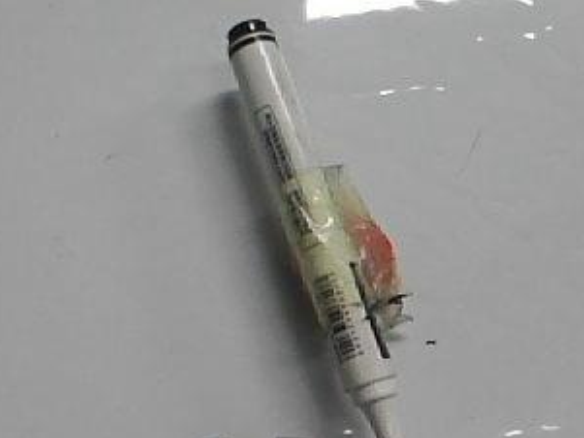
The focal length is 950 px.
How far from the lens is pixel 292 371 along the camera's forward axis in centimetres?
27.3

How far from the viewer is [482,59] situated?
12.09 inches

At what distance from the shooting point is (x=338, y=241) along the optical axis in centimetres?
26.4

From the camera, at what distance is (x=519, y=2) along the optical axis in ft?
1.031

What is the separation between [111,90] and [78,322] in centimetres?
7.5

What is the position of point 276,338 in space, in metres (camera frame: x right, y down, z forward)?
(-0.005, 0.035, 0.275)

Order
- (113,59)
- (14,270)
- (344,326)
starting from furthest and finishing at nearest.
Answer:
(113,59) → (14,270) → (344,326)

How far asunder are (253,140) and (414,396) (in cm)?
9.1

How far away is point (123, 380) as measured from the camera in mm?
269

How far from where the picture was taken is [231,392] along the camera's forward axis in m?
0.270

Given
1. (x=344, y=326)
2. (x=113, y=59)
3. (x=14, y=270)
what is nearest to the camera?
(x=344, y=326)

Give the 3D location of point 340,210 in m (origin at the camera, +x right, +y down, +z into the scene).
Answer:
(0.014, -0.002, 0.272)

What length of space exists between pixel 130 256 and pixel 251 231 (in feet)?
0.120

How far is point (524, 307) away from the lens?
28.1 cm

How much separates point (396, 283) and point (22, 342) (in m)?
0.109

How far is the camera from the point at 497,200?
0.956 ft

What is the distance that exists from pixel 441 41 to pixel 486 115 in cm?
2.9

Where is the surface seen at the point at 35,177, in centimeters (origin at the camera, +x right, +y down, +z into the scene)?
(-7.8, -1.3, 28.8)

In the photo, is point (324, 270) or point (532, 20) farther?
point (532, 20)

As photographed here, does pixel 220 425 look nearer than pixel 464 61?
Yes

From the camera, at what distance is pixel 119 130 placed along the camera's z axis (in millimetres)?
295

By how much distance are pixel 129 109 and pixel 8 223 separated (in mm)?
51

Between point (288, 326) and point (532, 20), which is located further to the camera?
point (532, 20)
